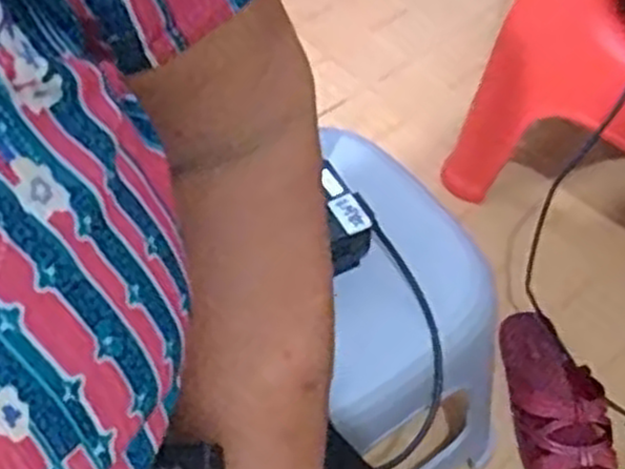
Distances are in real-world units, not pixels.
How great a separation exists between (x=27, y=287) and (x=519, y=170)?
39.05 inches

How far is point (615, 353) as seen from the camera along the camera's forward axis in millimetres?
1028

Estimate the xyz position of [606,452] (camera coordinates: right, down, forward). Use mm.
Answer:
(299, 222, 820)

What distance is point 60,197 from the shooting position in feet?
0.58

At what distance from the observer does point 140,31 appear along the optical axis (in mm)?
219

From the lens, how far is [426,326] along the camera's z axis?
1.979ft

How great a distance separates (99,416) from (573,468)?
73.4 centimetres

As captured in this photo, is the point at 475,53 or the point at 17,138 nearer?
the point at 17,138

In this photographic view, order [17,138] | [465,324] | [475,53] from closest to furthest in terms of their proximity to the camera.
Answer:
[17,138]
[465,324]
[475,53]

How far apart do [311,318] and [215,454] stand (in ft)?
0.21

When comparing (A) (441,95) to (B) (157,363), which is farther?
(A) (441,95)

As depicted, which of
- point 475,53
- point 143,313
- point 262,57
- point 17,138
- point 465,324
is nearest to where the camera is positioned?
point 17,138

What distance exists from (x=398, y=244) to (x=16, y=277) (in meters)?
0.47

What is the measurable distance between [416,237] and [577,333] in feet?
1.71

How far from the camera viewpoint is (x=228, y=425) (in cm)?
27.7

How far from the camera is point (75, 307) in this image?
0.18m

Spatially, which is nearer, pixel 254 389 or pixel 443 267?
pixel 254 389

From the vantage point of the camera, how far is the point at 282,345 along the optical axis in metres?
0.29

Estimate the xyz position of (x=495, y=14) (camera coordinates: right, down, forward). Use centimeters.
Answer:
(28.4, -34.2, 127.1)

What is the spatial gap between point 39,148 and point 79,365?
0.05 metres

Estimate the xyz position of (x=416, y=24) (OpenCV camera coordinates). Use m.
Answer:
(0.169, -0.340, 1.332)

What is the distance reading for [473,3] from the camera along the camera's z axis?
1305 mm

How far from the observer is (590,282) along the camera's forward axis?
3.417 feet
